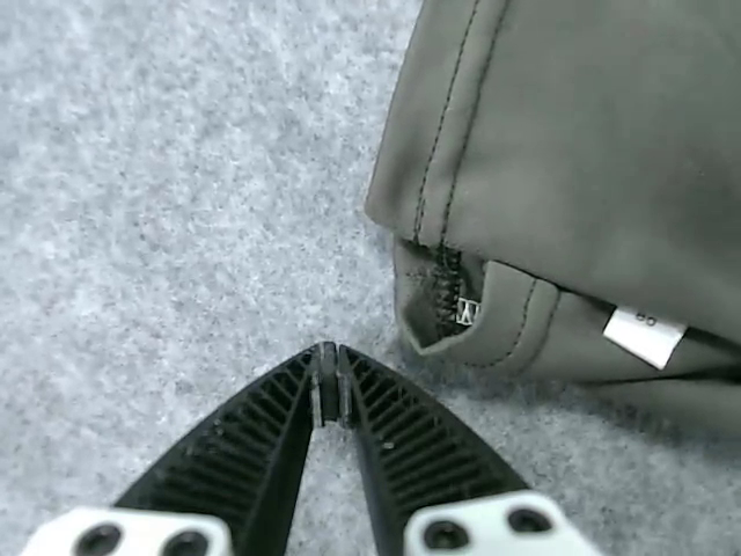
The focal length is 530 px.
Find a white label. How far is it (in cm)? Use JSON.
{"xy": [645, 334], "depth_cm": 11.8}
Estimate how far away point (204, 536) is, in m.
0.071
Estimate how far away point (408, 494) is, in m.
0.082
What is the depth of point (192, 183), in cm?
13.2
